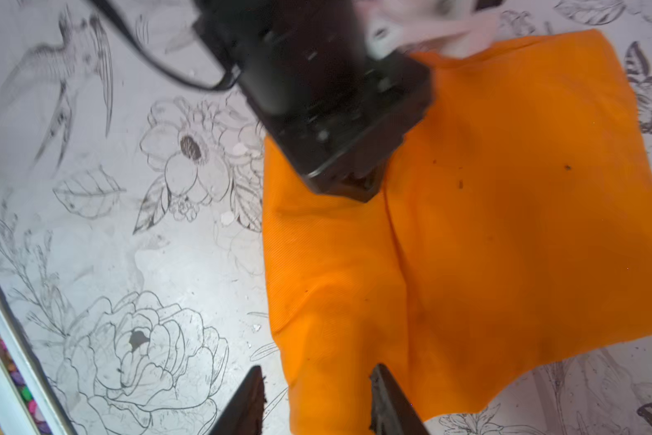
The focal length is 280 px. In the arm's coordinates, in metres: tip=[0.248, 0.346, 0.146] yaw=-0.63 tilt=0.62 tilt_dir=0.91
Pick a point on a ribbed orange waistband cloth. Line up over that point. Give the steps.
Ribbed orange waistband cloth: pixel (518, 255)
Going straight down, the gripper lands at: (316, 332)
Error right in the image ~ 0.156 m
Error up in the image ~ 0.049 m
Image right, in the arm's axes = (cos(yaw), sin(yaw)) = (cos(-0.63), sin(-0.63)) = (0.808, -0.589)
Image up, in the arm's axes = (-sin(yaw), cos(yaw)) = (0.589, 0.808)
Move = error right * image right + error up * image up = 0.156 * (0.808, -0.589) + 0.049 * (0.589, 0.808) = (0.155, -0.052) m
Target = tip + move = (0.248, 0.346) + (0.155, -0.052) = (0.403, 0.294) m
Length of the move = sqrt(0.155**2 + (-0.052)**2) = 0.163 m
Lined up before moving (within 0.02 m)? 0.163 >= 0.02, so no
